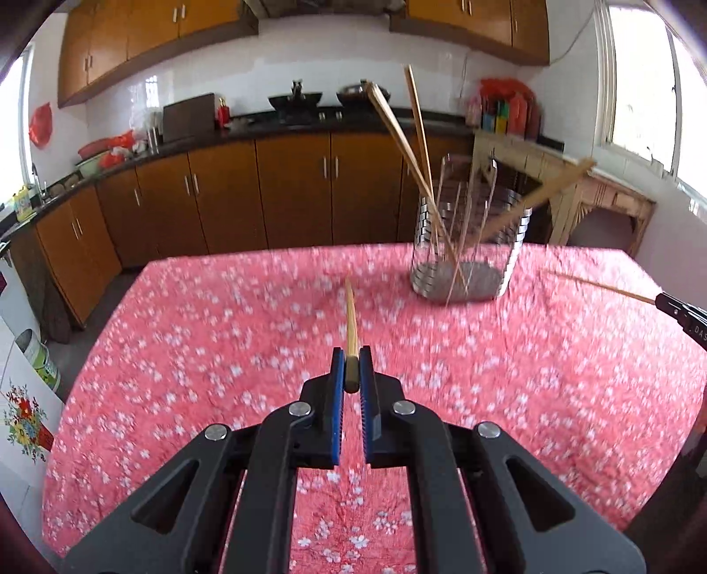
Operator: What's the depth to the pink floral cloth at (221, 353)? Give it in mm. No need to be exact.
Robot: 255mm.
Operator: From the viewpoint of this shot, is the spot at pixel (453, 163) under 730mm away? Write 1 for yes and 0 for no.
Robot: 1
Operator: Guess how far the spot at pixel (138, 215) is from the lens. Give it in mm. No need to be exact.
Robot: 1210mm.
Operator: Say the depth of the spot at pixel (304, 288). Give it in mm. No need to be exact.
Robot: 346mm.
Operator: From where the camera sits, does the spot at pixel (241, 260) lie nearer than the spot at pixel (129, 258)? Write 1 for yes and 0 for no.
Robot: 1
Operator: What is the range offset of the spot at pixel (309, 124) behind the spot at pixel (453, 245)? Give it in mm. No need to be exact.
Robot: 859mm.
